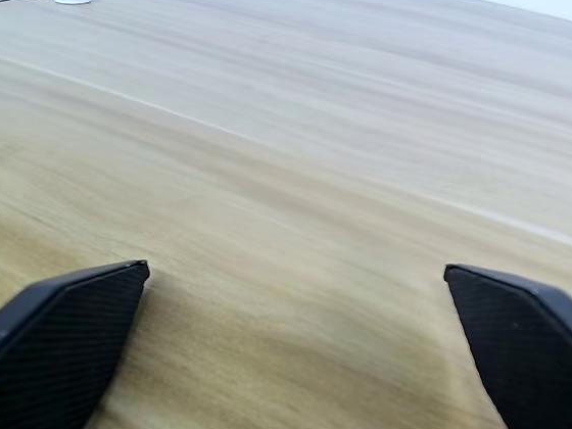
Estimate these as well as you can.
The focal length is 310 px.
Operator: the depth at the spot at (430, 84) in metres? Return JSON.
Robot: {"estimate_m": 0.241}
Operator: What's the depth to the spot at (395, 57) in metres? Return JSON.
Robot: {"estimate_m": 0.273}
Operator: Along the viewing direction, how far away is the spot at (336, 197) in metres? Return JSON.
Robot: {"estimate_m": 0.142}
Operator: How far is the spot at (263, 224) from me, looking through this camera in metres? Return JSON.
Robot: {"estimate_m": 0.127}
